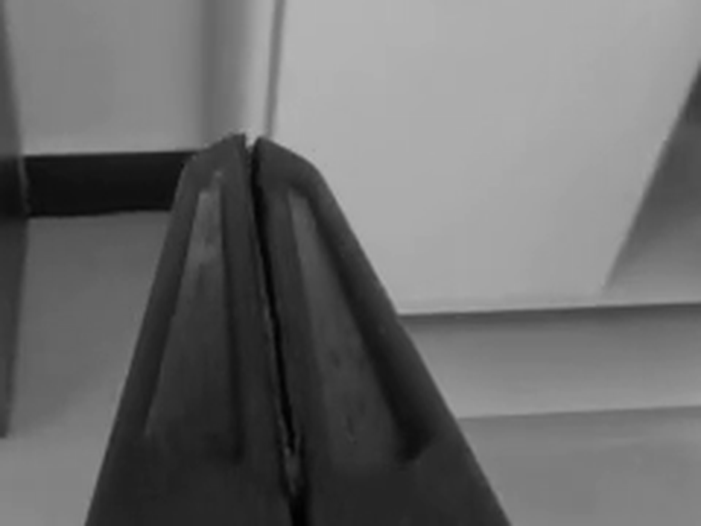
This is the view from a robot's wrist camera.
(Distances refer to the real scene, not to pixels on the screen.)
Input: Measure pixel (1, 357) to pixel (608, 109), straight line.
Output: about 0.402 metres
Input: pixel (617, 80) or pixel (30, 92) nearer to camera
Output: pixel (617, 80)
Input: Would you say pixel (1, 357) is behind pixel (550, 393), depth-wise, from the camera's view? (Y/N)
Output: N
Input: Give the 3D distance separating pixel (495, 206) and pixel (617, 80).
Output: about 0.094 metres
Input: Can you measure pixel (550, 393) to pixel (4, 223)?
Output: about 0.404 metres
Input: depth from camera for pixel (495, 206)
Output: about 0.558 metres
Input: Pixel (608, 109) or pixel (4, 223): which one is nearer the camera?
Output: pixel (608, 109)
